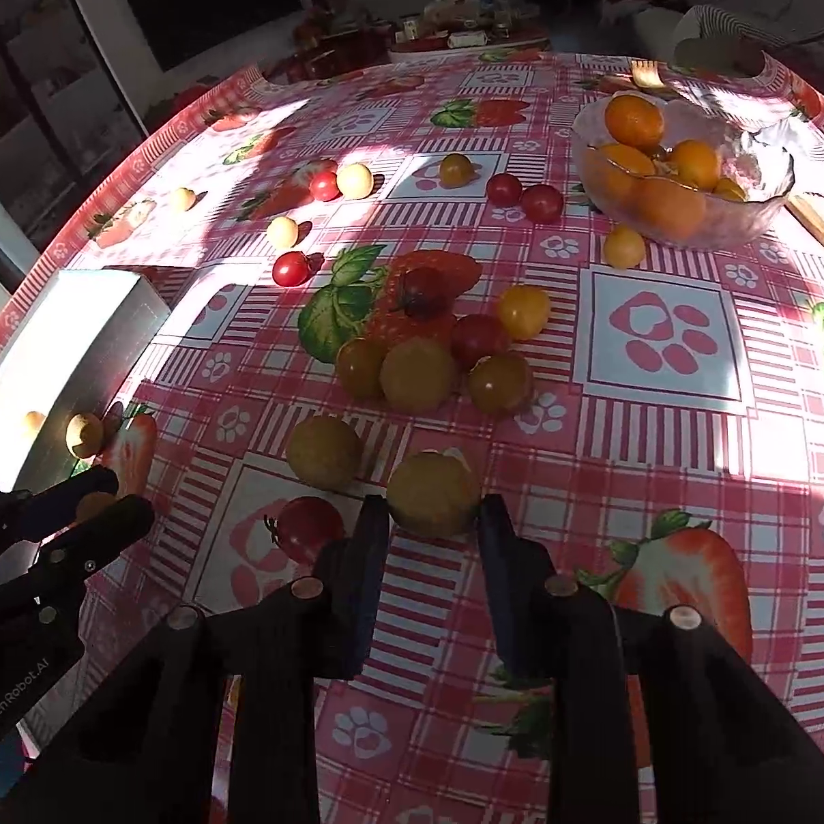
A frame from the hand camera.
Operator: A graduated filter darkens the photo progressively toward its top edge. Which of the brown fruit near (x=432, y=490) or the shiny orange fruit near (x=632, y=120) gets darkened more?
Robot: the shiny orange fruit
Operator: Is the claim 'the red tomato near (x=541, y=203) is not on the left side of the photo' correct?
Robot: yes
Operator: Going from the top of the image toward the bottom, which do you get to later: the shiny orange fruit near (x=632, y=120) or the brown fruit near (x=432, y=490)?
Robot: the brown fruit
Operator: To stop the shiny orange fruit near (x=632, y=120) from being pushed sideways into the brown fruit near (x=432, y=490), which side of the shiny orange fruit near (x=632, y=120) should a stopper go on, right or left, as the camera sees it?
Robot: left
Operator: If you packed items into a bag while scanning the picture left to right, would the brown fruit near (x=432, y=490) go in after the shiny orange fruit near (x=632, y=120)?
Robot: no
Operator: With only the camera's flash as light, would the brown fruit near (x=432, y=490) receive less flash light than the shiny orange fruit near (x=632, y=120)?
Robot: no
